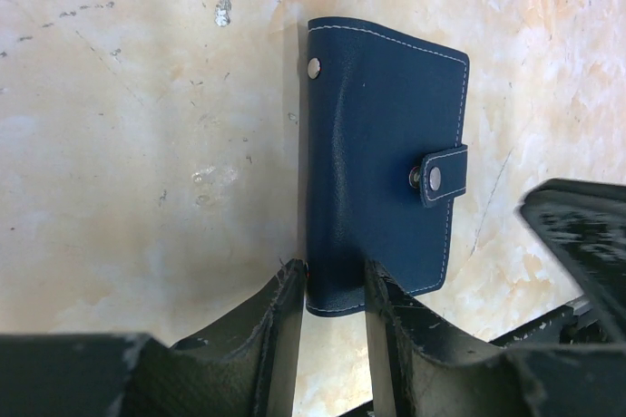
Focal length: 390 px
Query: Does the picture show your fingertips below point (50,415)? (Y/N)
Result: N.
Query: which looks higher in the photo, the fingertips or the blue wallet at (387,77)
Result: In the photo, the blue wallet at (387,77) appears higher than the fingertips.
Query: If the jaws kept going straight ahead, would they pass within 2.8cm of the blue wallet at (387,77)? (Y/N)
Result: N
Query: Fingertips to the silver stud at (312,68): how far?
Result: About 7.2cm from the silver stud at (312,68).
